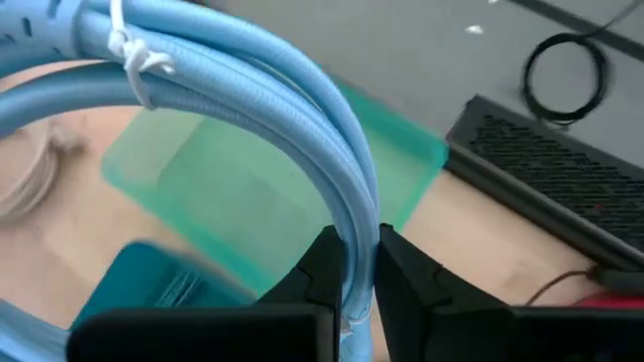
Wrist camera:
distance from the spot at (349,280) to the spot at (6,150) (inches): 18.7
which farther the spot at (343,53) or the spot at (600,266): spot at (343,53)
estimated depth of the spot at (306,184) (inches): 13.2
the spot at (86,299) depth value (inches): 12.8
measured distance the spot at (343,53) to the spot at (223,73) (inches): 14.6
the spot at (223,73) distance to camera (inches): 2.5
distance camera to the spot at (349,280) (inches): 3.6
depth to the spot at (6,150) (inches): 14.8
